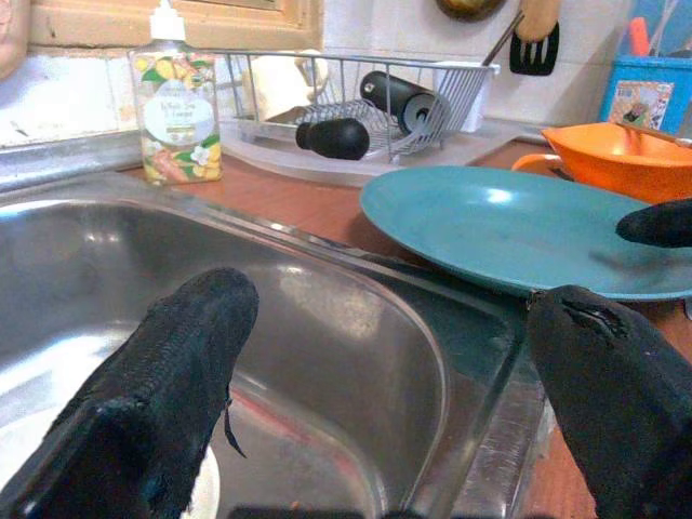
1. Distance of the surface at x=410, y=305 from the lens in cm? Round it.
25cm.
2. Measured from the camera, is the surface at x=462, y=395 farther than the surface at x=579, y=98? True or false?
False.
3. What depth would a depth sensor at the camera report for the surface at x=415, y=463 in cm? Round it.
Looks like 17cm.
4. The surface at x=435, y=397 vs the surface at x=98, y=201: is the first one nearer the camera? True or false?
True.
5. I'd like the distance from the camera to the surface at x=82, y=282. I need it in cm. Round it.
Estimated at 38cm.
